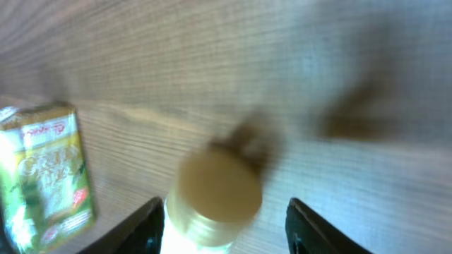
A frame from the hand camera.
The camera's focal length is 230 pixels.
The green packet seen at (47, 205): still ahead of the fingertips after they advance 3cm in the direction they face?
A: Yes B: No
A

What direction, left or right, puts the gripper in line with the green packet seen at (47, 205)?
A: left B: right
A

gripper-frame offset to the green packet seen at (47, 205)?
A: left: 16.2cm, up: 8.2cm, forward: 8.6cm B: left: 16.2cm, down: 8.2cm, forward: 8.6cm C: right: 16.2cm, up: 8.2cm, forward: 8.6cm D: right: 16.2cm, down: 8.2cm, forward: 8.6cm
B

